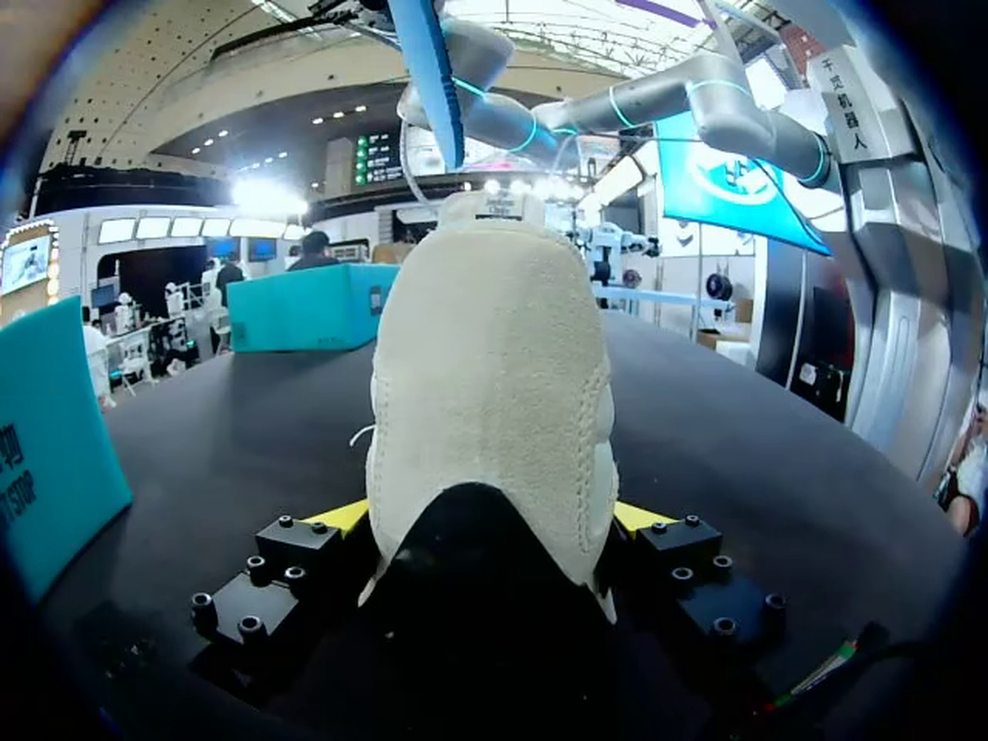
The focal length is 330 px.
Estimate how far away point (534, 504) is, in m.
0.068
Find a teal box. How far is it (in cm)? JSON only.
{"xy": [320, 307], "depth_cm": 47.3}
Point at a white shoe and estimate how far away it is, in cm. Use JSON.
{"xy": [491, 369], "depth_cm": 7.1}
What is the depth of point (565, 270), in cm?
7.3
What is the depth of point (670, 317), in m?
3.839
